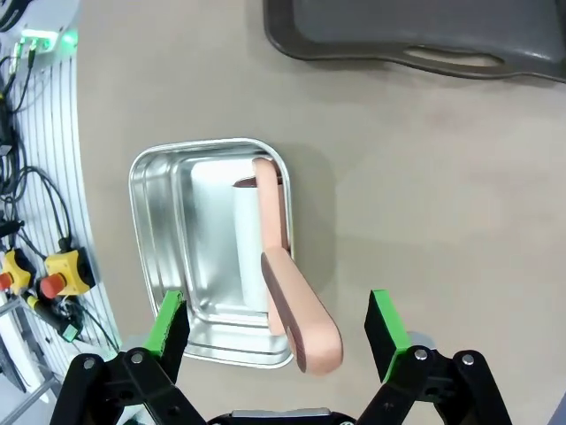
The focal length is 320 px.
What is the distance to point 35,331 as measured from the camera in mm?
652

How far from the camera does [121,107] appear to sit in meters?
0.28

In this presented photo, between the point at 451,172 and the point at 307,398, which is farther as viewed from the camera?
the point at 307,398

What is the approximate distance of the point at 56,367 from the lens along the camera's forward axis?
67.9cm

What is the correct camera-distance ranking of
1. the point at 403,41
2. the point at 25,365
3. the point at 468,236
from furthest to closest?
the point at 25,365
the point at 468,236
the point at 403,41

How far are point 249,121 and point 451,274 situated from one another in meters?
0.22

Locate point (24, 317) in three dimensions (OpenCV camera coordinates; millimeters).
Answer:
(-721, 274, 645)

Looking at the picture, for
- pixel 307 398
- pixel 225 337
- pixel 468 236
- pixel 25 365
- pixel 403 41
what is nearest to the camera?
pixel 403 41

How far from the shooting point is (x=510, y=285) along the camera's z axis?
0.24 meters

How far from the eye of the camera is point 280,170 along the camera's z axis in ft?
0.67

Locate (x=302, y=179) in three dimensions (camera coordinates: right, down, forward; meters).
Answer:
(0.014, -0.032, 0.260)

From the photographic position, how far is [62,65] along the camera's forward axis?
17.15 inches

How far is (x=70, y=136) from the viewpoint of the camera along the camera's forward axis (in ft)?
1.53

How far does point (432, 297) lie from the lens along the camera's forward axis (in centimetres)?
26.0

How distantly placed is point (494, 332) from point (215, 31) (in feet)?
1.26

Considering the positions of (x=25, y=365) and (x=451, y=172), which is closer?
(x=451, y=172)

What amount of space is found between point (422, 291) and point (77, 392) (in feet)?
0.87

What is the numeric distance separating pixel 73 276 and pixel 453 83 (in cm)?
60.9

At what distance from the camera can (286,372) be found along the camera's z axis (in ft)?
1.02

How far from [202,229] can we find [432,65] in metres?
0.23

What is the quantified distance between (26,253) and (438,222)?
805 mm

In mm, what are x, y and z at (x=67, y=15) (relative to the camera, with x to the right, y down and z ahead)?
(-382, -357, 386)
